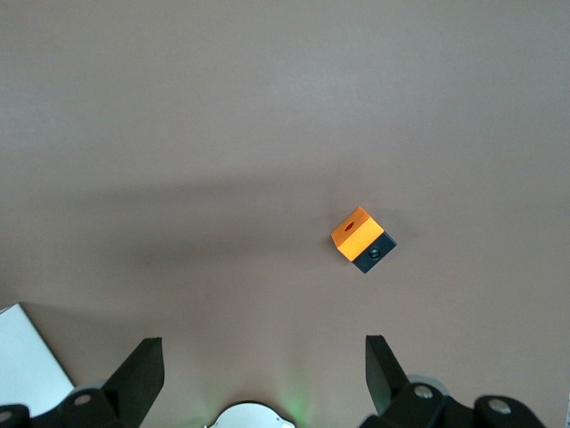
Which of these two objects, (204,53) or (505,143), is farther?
(505,143)

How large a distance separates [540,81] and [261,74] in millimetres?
444

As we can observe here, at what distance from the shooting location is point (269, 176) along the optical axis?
1.895 ft

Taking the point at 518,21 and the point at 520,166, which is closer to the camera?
the point at 518,21

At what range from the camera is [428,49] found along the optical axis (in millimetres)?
530

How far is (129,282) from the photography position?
62.1 cm

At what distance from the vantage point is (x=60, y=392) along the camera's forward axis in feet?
2.068

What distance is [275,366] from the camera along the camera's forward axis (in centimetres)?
67.2

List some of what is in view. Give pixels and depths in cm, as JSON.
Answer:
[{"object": "orange block", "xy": [361, 238], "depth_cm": 53.3}]

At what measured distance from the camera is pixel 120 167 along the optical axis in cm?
56.9

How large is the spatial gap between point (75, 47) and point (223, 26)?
0.229m

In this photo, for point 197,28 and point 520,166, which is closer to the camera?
point 197,28

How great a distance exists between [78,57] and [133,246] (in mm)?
312

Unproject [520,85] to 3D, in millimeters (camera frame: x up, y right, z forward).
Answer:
(208, 373, 545)

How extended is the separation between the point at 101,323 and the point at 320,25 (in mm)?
643

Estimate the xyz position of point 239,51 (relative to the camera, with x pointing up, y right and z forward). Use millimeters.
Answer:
(252, -74, 527)

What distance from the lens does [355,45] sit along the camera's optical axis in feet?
1.732

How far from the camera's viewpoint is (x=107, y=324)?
25.25 inches
